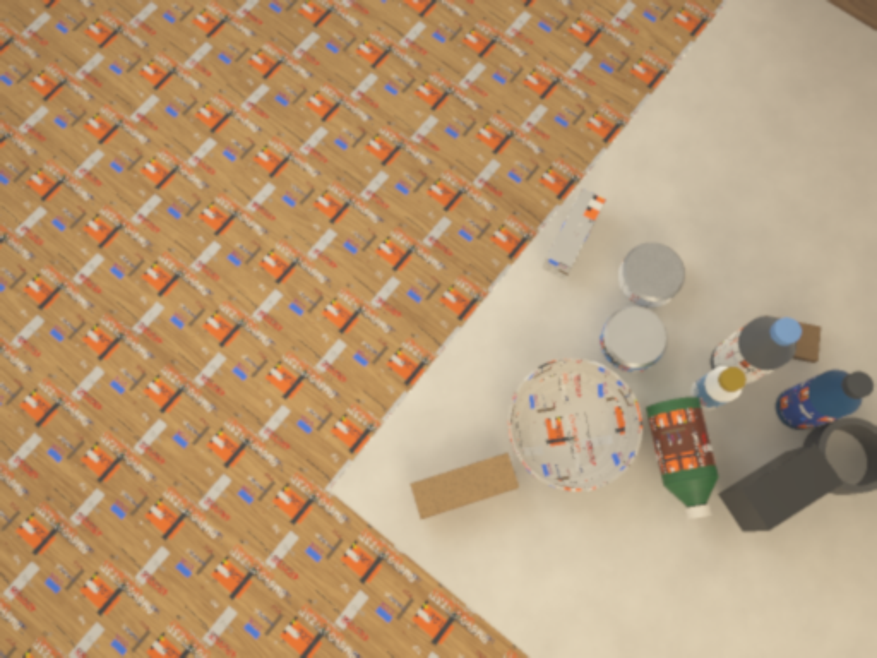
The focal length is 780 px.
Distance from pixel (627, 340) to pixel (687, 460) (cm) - 17.2 centimeters
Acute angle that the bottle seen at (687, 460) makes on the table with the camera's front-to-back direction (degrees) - 9°
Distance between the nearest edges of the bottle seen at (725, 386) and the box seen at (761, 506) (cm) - 9.2 centimeters
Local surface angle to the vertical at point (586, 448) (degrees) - 90°
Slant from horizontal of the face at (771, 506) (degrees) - 0°
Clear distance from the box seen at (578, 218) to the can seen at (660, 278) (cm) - 5.8 centimeters
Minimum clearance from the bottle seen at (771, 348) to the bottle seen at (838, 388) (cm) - 3.8 centimeters
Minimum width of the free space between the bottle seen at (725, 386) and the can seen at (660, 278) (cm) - 11.1 centimeters
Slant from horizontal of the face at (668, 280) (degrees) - 1°
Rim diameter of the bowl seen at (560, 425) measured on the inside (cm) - 16.2 centimeters
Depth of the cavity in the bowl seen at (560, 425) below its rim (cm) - 4.6 centimeters
